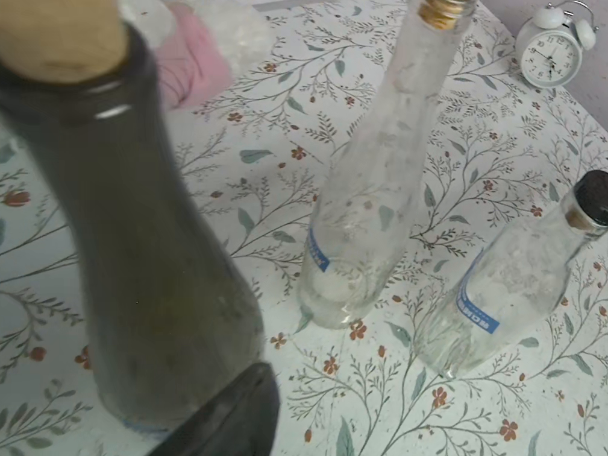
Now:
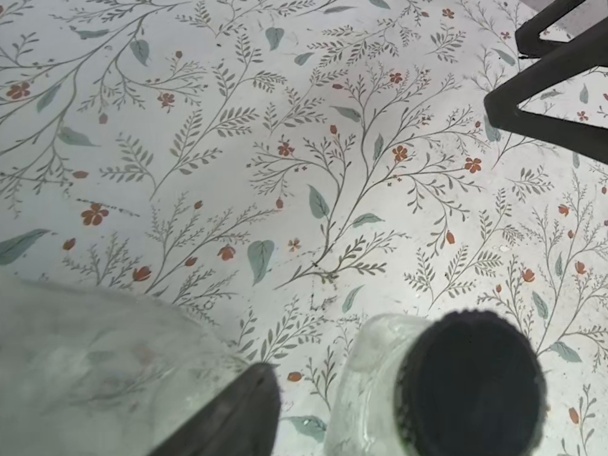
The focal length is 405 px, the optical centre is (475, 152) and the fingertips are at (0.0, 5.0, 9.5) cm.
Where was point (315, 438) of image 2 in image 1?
[402, 342]
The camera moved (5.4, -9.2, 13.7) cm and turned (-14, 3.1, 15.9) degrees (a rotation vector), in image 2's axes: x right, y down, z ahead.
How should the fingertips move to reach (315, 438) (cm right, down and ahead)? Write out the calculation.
In image 1: (402, 342)
Lens distortion: small
With the camera's turn undone = (402, 342) rotated by (14, -3.1, -15.9) degrees = (424, 248)
Parallax in y = 248 - 438 = -190 px
Pixels from centre = 248 - 152 = 96 px
Depth = (focal length * move down - pixels from centre * move ahead) / parallax = (405 * (-9.2) - 96 * 13.7) / (-190) = (-3726 - 1315.2) / (-190) = -5041.2 / (-190) = 26.5 cm
Right of the camera ~ -10.5 cm
Down from the camera ~ 17.5 cm
Offset = (right, down, depth) - fingertips = (-10.5, 17.5, 26.5) - (0.0, 5.0, 9.5) = (-10.5, 12.5, 17.0) cm
Is that point where the fingertips would close? no
